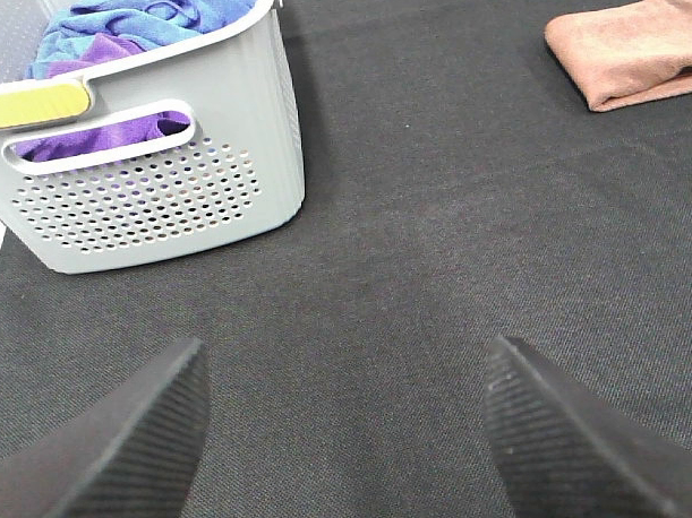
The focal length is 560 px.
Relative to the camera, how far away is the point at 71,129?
0.353 metres

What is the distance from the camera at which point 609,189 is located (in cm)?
46.7

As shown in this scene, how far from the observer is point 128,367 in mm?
421

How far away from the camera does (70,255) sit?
0.449m

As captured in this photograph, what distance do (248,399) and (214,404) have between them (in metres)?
0.024

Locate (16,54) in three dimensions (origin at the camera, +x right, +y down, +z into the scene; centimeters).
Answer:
(-30.6, -19.0, 51.4)

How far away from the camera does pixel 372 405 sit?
38.1cm

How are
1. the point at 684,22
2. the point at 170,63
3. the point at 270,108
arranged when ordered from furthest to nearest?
the point at 684,22 → the point at 270,108 → the point at 170,63

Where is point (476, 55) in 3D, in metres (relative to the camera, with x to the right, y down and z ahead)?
(0.142, -0.222, 0.601)

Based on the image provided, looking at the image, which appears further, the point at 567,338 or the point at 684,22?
the point at 684,22

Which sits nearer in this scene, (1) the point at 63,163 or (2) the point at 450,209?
(1) the point at 63,163

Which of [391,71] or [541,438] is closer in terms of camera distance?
[541,438]

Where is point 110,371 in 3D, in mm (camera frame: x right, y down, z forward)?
(-174, 83, 421)

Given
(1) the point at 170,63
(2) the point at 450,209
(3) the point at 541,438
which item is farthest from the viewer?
(2) the point at 450,209

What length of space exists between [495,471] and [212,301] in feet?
0.789

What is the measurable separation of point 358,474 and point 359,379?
0.062 m

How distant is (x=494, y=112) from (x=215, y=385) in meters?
0.360

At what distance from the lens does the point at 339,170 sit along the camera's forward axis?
521 mm

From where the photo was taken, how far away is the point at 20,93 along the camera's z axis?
320 mm

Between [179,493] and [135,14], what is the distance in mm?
544

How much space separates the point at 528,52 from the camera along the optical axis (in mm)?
593

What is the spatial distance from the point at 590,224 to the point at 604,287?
0.060 m

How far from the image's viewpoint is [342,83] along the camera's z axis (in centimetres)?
60.1
